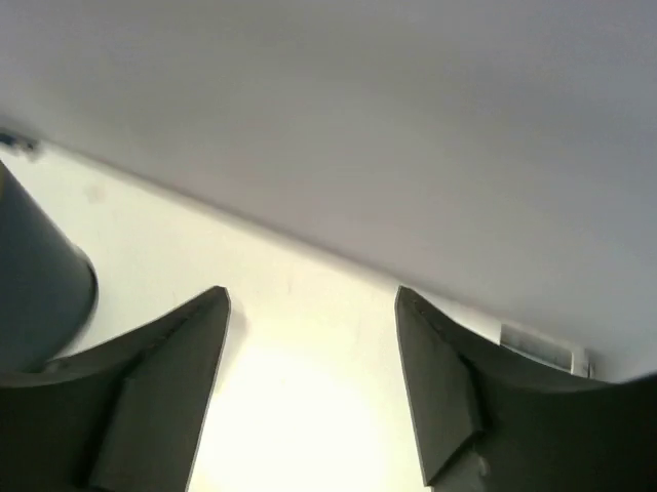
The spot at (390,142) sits 45.2 centimeters from the camera.
